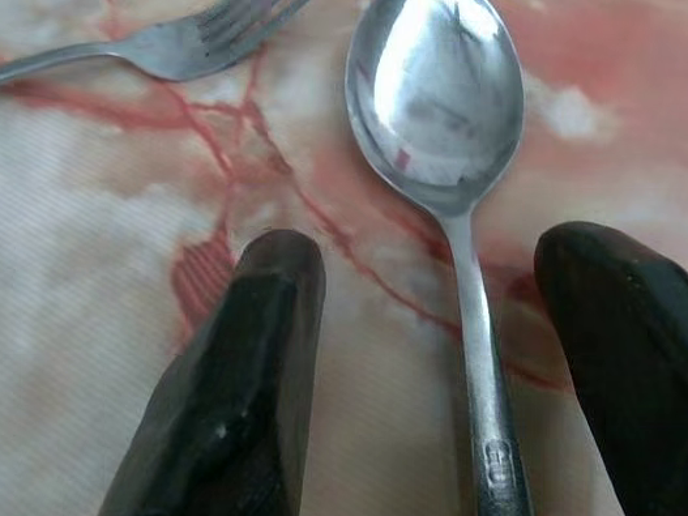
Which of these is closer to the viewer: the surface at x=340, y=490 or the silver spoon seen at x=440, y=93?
the surface at x=340, y=490
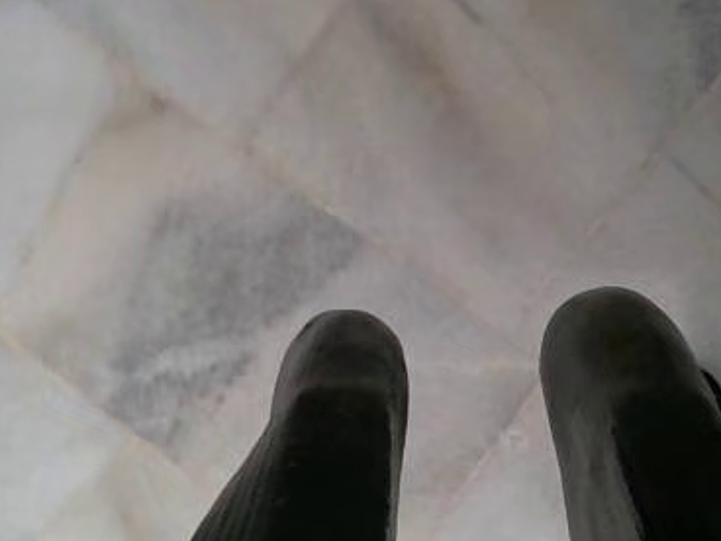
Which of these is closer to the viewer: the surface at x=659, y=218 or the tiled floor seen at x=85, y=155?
the surface at x=659, y=218
